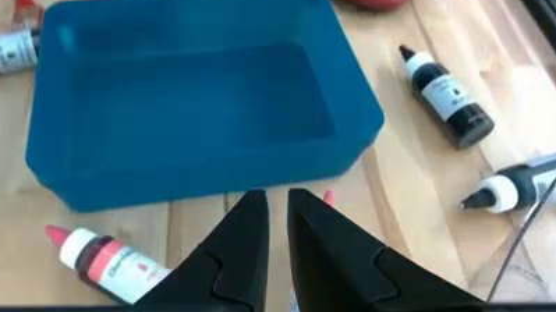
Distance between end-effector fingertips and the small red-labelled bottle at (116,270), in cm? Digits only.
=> 21.1
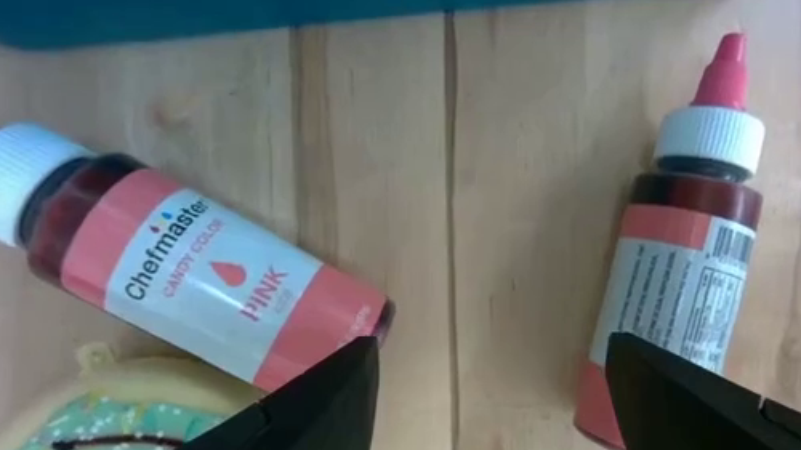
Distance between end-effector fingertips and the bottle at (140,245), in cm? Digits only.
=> 8.1
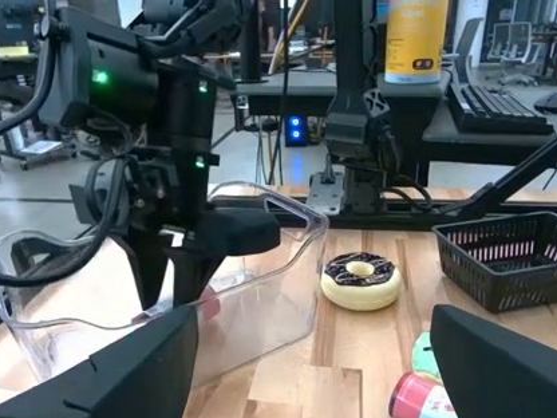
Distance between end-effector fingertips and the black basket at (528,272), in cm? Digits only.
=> 35.4
